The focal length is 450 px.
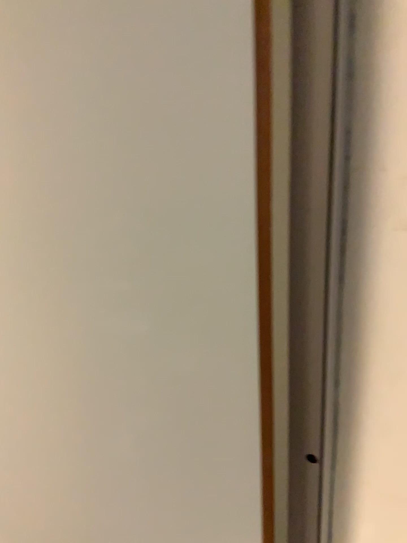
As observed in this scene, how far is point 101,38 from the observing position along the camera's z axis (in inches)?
15.5

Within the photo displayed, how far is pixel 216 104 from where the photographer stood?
1.35 ft

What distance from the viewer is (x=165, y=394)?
1.66ft

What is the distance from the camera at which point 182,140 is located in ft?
1.38

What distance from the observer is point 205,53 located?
1.32 feet

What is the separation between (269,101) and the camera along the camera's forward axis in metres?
0.51

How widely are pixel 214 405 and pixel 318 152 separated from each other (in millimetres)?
311

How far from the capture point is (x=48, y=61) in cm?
40

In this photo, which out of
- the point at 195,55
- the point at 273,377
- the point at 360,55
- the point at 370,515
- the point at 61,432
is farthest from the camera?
the point at 273,377

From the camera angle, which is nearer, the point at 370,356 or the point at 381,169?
the point at 381,169

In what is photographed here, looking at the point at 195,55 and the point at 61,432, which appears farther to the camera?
the point at 61,432

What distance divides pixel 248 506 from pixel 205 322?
0.26m

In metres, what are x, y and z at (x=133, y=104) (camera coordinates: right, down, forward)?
(-0.06, -0.15, 0.41)

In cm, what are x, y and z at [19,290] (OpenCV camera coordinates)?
(-19, 3, 47)

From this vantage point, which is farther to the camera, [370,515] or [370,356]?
[370,515]

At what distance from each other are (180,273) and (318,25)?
0.29 m

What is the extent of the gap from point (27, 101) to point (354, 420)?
52 cm

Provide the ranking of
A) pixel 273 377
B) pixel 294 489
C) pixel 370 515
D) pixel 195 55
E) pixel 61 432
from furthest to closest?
pixel 273 377 > pixel 294 489 > pixel 370 515 > pixel 61 432 > pixel 195 55

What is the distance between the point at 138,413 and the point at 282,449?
520 mm

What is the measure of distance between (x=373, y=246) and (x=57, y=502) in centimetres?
48

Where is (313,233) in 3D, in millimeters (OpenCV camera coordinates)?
(147, -43, 596)

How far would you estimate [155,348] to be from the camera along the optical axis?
487 millimetres

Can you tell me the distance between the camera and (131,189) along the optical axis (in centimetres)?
43
